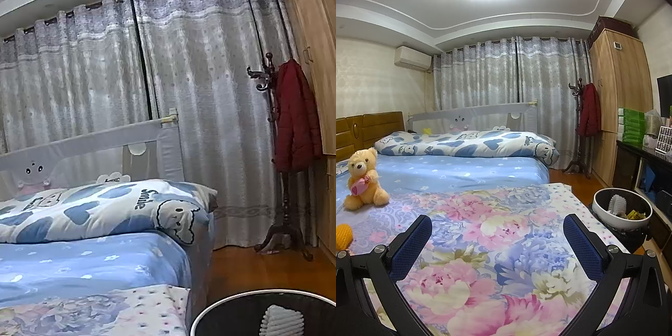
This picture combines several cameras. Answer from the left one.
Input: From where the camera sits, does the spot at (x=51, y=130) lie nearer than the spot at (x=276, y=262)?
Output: no
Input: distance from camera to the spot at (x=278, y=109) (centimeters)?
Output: Depth: 213cm.
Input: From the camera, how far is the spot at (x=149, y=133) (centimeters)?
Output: 184cm.
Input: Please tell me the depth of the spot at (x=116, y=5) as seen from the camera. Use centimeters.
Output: Around 252cm.
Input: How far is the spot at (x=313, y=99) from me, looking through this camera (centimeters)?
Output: Depth: 193cm.
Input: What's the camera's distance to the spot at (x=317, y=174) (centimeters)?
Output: The spot at (x=317, y=174) sits about 215cm away.
